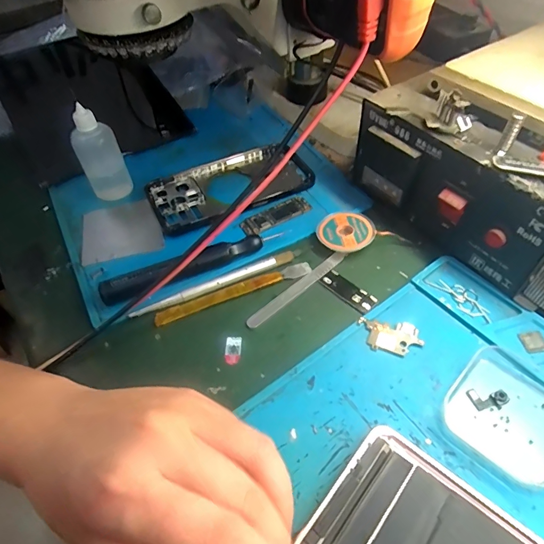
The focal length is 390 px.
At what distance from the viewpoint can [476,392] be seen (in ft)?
0.77

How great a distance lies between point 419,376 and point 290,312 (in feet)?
0.31

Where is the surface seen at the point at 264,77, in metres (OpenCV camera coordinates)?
(-0.008, -0.227, 0.461)

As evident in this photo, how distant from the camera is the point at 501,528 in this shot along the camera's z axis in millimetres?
189

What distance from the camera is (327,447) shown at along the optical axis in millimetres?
220

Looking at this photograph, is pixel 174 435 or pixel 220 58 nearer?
pixel 174 435

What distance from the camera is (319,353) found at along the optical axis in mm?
257

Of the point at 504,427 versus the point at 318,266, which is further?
the point at 318,266

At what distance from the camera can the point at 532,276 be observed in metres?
0.26

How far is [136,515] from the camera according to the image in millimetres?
140

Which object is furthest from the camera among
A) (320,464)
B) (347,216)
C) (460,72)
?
(347,216)

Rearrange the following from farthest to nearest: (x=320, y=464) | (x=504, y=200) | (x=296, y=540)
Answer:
(x=504, y=200) → (x=320, y=464) → (x=296, y=540)

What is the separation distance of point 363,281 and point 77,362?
0.677 feet

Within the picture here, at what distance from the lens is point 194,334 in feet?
0.90

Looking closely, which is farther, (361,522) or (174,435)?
(361,522)

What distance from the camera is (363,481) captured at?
8.06 inches

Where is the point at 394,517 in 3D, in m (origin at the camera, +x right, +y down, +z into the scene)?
(0.061, 0.122, 0.196)

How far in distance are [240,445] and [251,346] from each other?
0.10m

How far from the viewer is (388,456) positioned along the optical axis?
0.21m

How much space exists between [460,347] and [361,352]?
64 millimetres

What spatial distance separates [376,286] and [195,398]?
16.0cm

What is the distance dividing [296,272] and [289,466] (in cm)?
13.8

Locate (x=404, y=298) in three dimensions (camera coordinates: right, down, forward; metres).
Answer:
(0.095, 0.019, 0.282)
